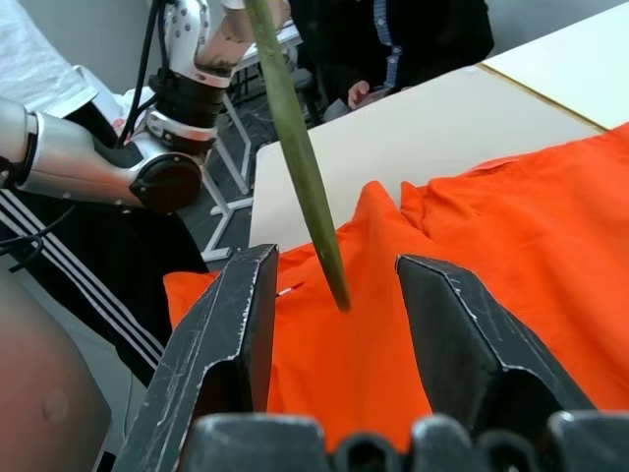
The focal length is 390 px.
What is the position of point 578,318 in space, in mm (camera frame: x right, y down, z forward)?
(153, 47, 218)

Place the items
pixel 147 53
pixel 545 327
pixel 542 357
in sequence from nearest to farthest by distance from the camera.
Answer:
pixel 542 357, pixel 545 327, pixel 147 53

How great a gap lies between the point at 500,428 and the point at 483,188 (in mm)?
312

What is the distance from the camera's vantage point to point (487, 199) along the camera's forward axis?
0.319 meters

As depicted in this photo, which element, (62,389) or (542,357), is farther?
(62,389)

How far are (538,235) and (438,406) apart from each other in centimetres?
24.0

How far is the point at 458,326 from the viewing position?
67 millimetres

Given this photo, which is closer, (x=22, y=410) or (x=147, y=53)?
(x=22, y=410)

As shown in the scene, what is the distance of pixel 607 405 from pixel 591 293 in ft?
0.206

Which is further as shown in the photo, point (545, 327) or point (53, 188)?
point (53, 188)

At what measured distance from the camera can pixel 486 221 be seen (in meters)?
0.301

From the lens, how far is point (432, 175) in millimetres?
422

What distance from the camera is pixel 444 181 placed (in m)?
0.364

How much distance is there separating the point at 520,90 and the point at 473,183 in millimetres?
238

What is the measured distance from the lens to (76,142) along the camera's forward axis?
324mm

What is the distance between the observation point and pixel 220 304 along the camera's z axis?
6.6 centimetres

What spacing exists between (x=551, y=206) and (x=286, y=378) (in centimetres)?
23.5

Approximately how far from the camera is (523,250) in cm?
26.9

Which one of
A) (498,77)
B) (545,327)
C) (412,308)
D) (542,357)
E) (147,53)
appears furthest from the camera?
(498,77)

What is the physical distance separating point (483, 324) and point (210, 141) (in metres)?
0.359

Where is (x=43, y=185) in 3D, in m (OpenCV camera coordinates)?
(-0.219, -0.041, 0.318)

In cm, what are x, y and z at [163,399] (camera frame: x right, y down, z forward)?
(-2.0, 2.3, 5.4)

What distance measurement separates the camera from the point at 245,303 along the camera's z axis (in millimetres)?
66
